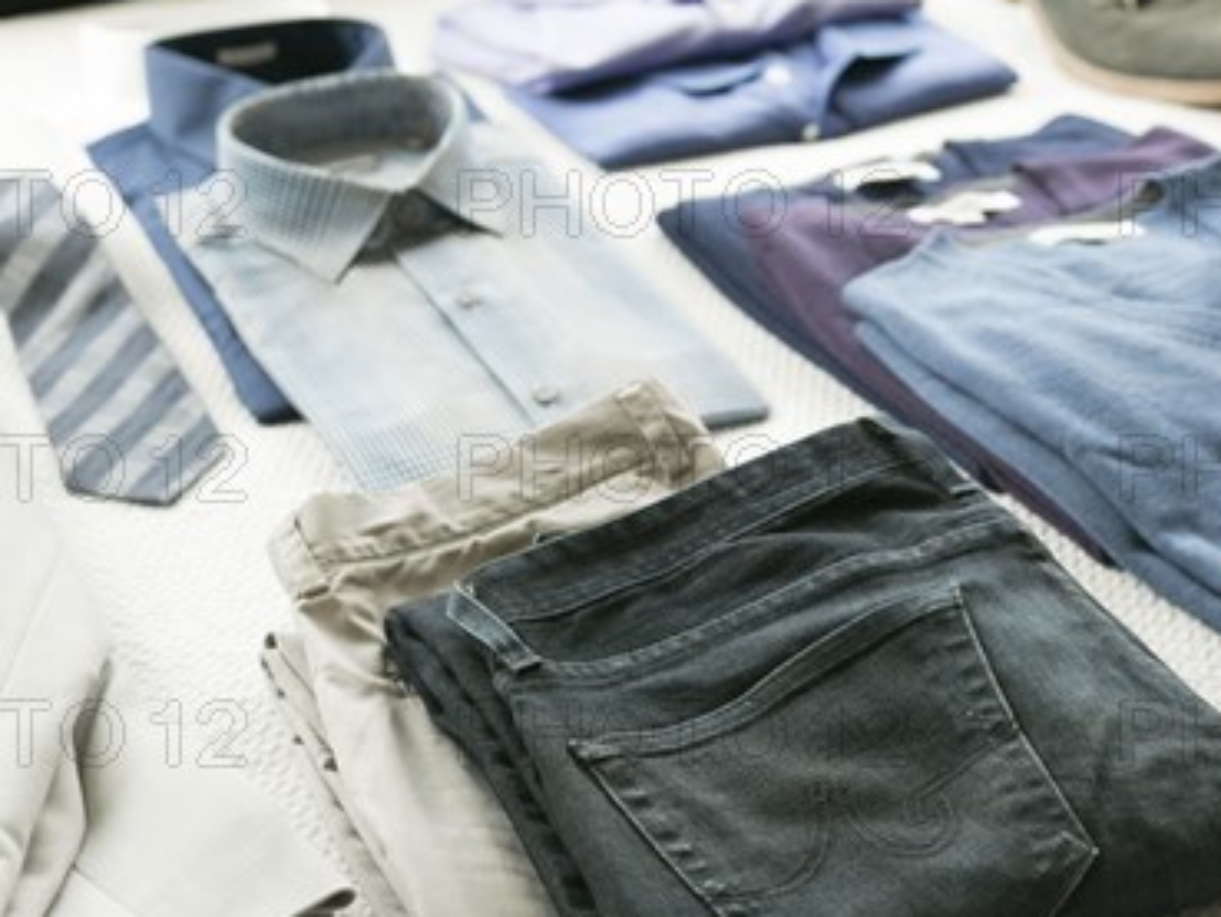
I'm curious how wide the dark purple garment is. (Unit: metres)
0.22 meters
I'd like to know the distance between the folded clothing stack located at 1133,342 and the light blue dress shirt located at 428,279. (Unit: metres)
0.35 meters
distance from camera to the dark purple garment (metres)?
1.78 meters
Say which is nearer to the lens: the light blue dress shirt located at 428,279 or the purple folded shirt located at 650,14.
The light blue dress shirt
